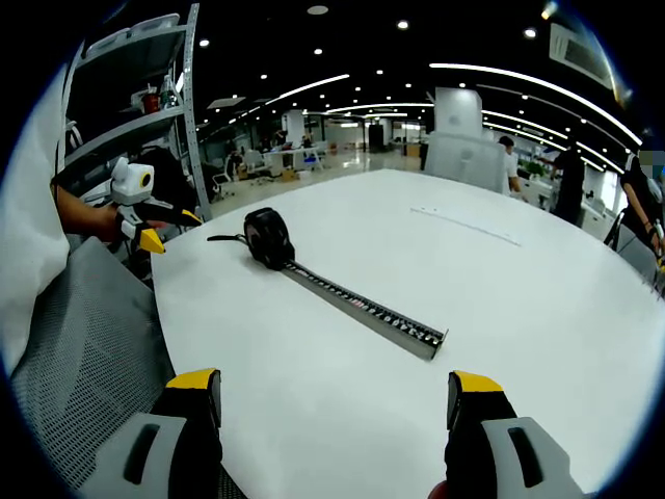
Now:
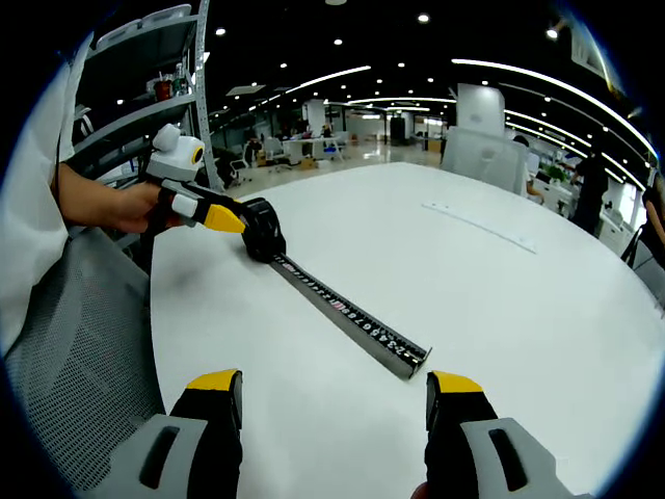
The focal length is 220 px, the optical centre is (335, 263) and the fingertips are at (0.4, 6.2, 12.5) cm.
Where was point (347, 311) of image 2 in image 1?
[366, 307]
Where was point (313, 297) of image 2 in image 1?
[331, 298]
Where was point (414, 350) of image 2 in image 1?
[433, 334]
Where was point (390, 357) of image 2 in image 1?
[412, 342]
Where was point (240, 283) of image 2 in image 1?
[252, 290]
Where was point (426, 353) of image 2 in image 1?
[443, 335]
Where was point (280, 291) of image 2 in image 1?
[295, 295]
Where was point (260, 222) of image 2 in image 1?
[270, 231]
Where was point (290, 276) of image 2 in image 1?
[304, 280]
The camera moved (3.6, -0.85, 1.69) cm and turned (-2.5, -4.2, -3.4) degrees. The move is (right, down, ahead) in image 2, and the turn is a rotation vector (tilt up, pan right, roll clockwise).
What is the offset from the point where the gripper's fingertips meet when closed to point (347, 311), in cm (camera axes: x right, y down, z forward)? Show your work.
Match in image 1: (366, 307)
Lens distortion: small
Corrected for the turn = (366, 307) rotated by (2.5, 4.2, 3.4) degrees = (380, 300)
Disparity in x = 380 - 347 = 33 px
Pixels from centre = 380 - 335 = 45 px
Depth = (focal length * move right - pixels from centre * move ahead) / disparity = (220 * 3.6 - 45 * 1.69) / 33 = (792 - 76.05) / 33 = 715.95 / 33 = 21.7 cm
Right of the camera = (x - centre x) * depth / focal length = (347 - 335) * 21.7 / 220 = 1.2 cm
Down from the camera = (y - centre y) * depth / focal length = (311 - 263) * 21.7 / 220 = 4.7 cm
From the fingertips = (right, down, depth) - fingertips = (1.2, 4.7, 21.7) - (0.4, 6.2, 12.5) = (0.8, -1.5, 9.2) cm
Would closing now pinch that exact spot? no
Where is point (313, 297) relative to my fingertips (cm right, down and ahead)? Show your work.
Match in image 1: (331, 298)
Lens distortion: small
Corrected for the turn = (331, 298) rotated by (2.5, 4.2, 3.4) degrees = (345, 288)
Disparity in x = 345 - 313 = 32 px
Pixels from centre = 345 - 335 = 10 px
Depth = (focal length * move right - pixels from centre * move ahead) / disparity = (220 * 3.6 - 10 * 1.69) / 32 = (792 - 16.9) / 32 = 775.1 / 32 = 24.2 cm
Right of the camera = (x - centre x) * depth / focal length = (313 - 335) * 24.2 / 220 = -2.4 cm
Down from the camera = (y - centre y) * depth / focal length = (297 - 263) * 24.2 / 220 = 3.7 cm
From the fingertips = (right, down, depth) - fingertips = (-2.4, 3.7, 24.2) - (0.4, 6.2, 12.5) = (-2.8, -2.5, 11.7) cm
Would closing now pinch that exact spot? no
